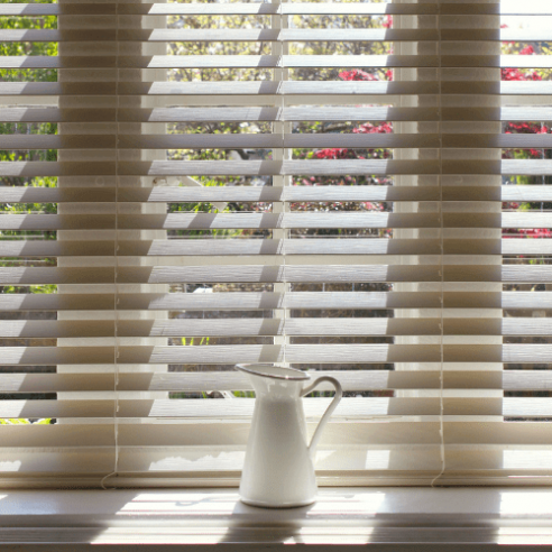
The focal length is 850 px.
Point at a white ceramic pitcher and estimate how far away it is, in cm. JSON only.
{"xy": [281, 439], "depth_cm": 126.7}
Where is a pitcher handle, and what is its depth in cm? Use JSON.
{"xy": [327, 411], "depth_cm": 130.4}
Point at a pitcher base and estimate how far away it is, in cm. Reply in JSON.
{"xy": [277, 505], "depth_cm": 126.3}
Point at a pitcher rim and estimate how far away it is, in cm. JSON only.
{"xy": [274, 376], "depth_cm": 126.1}
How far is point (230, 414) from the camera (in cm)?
137.4
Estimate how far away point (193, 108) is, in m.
1.403
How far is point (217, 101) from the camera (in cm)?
142.6
